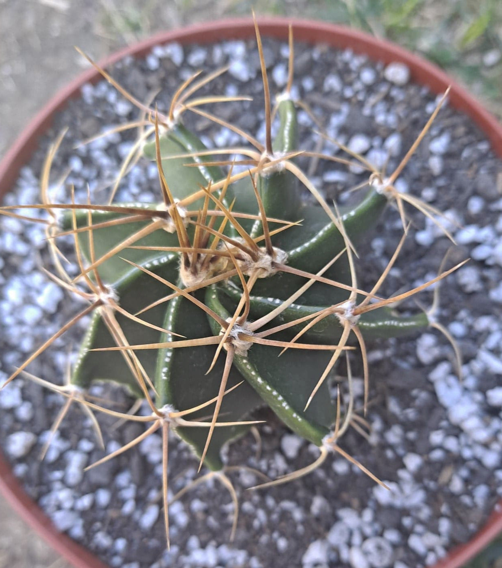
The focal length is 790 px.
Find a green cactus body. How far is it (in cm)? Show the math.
Location: (225, 296)
Opposite edges: (217, 469), (280, 103)
Size in pixels = √((280 − 217)² + (469 − 103)²) = 371 px
True size ≈ 7.8 cm
Distance = focal length × true size ÷ size in pixels = 790 × 7.8 ÷ 371 = 16.6 cm
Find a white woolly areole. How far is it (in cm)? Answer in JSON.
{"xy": [265, 262], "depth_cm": 15.0}
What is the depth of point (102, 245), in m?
0.181
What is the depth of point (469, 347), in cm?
20.8
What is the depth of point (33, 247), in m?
0.233
